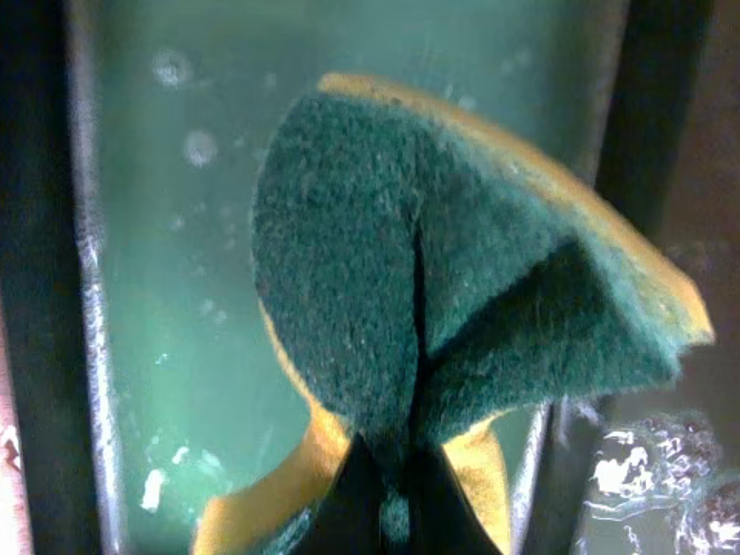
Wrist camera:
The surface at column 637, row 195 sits 16.9 cm from the camera.
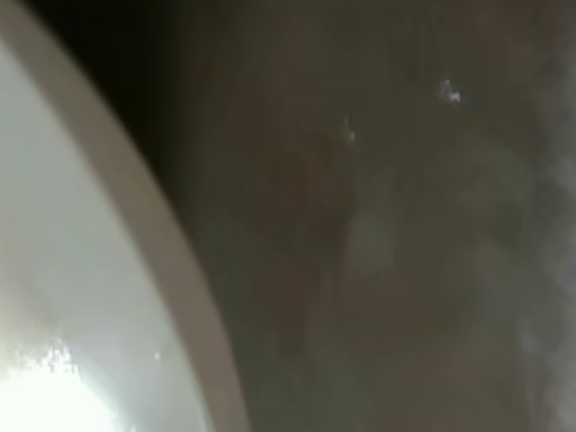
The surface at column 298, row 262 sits 12.3 cm from the camera.
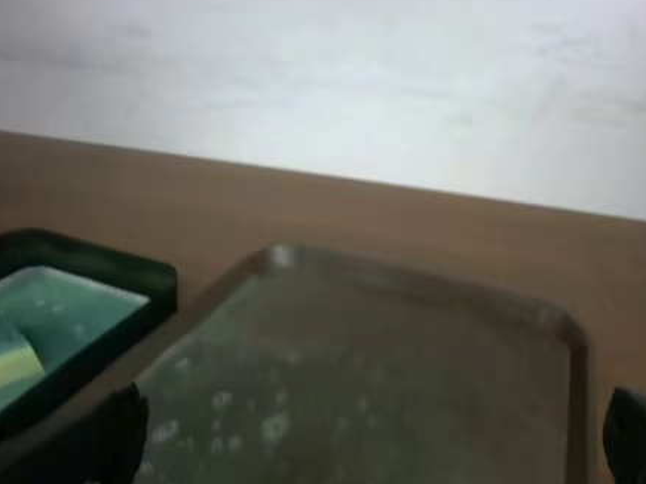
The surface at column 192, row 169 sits 70.0 cm from the camera.
